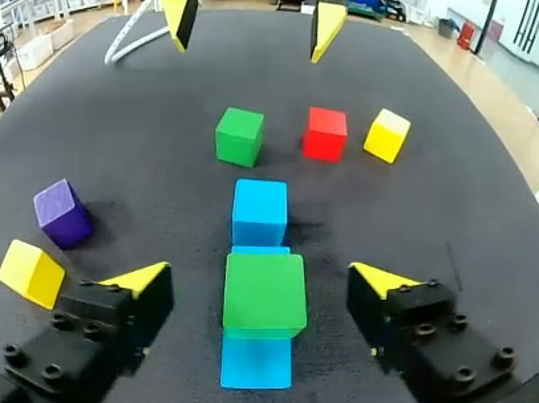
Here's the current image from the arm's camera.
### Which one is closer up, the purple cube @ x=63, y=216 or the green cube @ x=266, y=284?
green cube

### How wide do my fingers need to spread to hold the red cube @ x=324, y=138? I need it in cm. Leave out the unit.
3.1

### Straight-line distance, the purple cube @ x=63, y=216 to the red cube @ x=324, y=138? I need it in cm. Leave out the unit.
19.3

